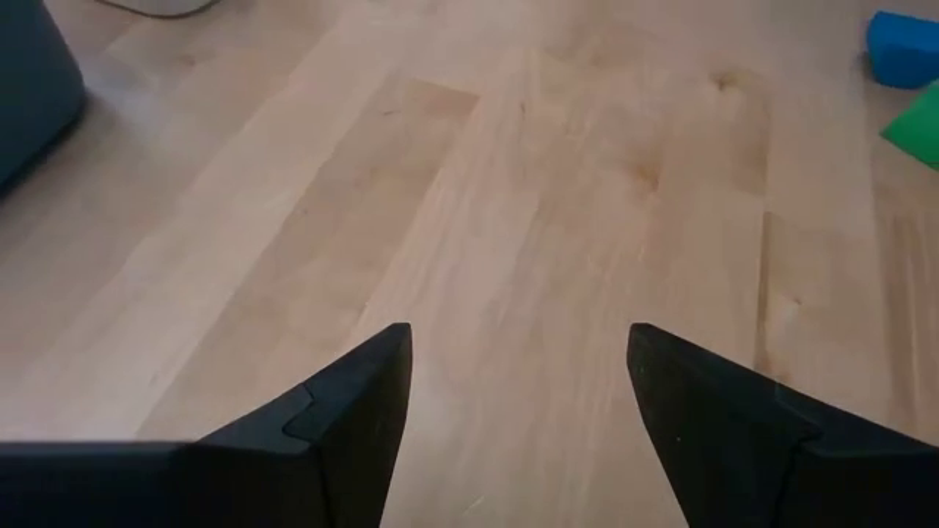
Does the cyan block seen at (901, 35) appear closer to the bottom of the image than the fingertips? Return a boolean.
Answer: false
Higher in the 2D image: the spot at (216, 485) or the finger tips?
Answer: the finger tips
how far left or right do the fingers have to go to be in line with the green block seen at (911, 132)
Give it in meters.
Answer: 0.20 meters to the right
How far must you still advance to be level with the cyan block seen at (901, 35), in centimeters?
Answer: about 17 centimeters
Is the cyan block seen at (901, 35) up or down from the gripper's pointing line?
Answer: up
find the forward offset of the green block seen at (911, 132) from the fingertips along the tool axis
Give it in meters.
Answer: about 0.14 meters
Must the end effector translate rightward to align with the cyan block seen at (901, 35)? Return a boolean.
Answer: true
